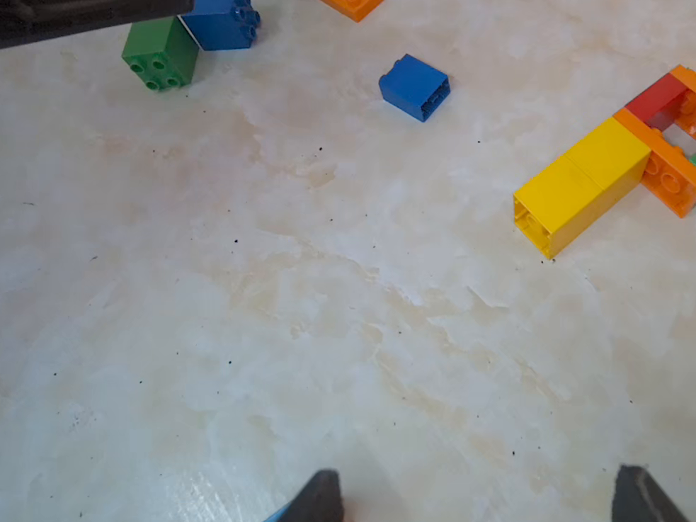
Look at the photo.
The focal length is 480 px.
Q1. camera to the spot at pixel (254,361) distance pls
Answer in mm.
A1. Approximately 292 mm.

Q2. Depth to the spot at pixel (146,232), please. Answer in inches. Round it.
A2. I'd say 14 in.

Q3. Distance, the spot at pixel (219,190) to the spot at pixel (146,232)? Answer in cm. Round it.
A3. ~5 cm

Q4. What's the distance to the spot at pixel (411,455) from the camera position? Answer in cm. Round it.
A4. The depth is 24 cm.

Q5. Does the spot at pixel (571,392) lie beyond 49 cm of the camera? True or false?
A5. False.

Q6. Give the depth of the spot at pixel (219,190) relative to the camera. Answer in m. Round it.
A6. Looks like 0.35 m.

